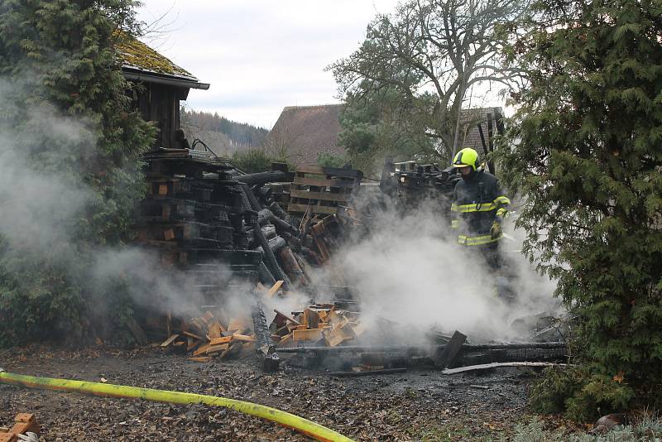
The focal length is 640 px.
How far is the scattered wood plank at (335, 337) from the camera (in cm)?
787.5
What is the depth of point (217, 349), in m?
8.17
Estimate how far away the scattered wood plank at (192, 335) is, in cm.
852.3
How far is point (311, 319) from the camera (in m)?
8.45
